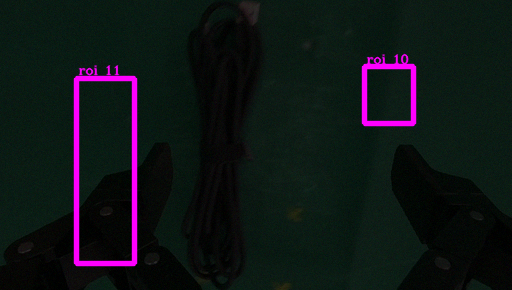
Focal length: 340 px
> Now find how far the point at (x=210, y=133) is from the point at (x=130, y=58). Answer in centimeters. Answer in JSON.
{"value_cm": 6.2}
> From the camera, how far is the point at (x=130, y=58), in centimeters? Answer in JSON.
{"value_cm": 19.2}
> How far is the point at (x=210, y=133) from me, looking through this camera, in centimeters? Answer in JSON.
{"value_cm": 19.1}
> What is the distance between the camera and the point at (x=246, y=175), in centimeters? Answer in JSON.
{"value_cm": 21.3}
